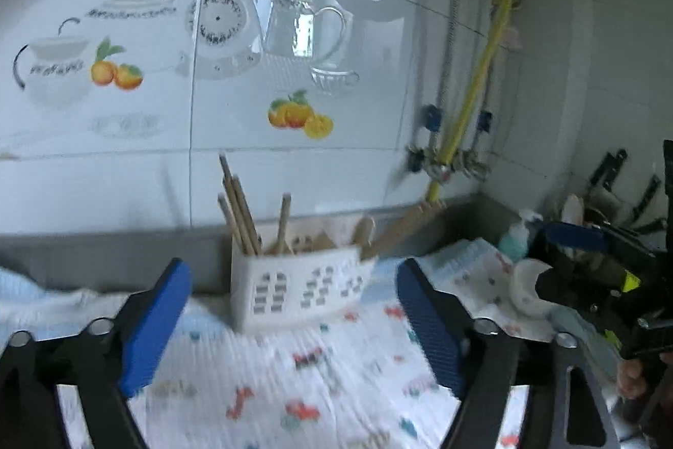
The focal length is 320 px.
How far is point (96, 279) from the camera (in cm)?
35.6
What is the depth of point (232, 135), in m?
0.390
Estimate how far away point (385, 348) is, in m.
0.374
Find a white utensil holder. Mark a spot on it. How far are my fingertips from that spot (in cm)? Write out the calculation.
Where the fingertips would meet: at (292, 261), depth: about 13.1 cm
White utensil holder: at (280, 292), depth: about 35.7 cm
Forward = object depth - fingertip depth = 35.7 - 13.1 = 22.6 cm
Right of the fingertips: about -1.5 cm
Down from the fingertips: about 10.0 cm
Total distance = sqrt(forward^2 + right^2 + down^2) = sqrt(22.6^2 + (-1.5)^2 + 10.0^2) = 24.8 cm
